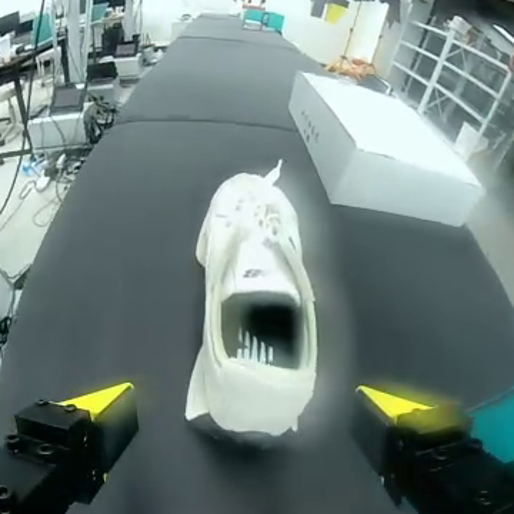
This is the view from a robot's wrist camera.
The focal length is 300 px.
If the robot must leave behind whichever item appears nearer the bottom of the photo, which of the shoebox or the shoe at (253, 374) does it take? the shoebox
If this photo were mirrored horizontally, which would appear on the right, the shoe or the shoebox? the shoe
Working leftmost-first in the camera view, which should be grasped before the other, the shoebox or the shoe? the shoe
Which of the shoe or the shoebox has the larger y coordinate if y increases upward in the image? the shoebox
